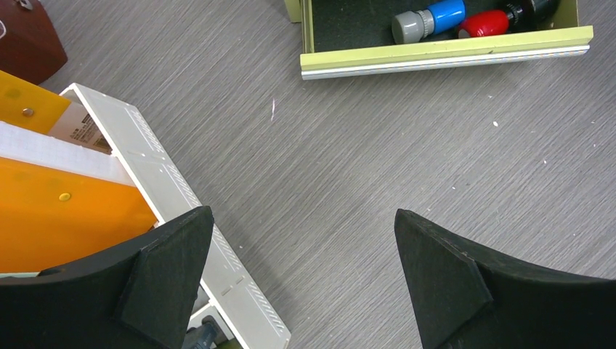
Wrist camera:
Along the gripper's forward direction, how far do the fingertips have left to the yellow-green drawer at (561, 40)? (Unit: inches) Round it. 7 in.
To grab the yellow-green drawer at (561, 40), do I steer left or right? Right.
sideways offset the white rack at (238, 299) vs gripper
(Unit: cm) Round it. Left by 6 cm.
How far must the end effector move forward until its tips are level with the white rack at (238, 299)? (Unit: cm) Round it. 2 cm.
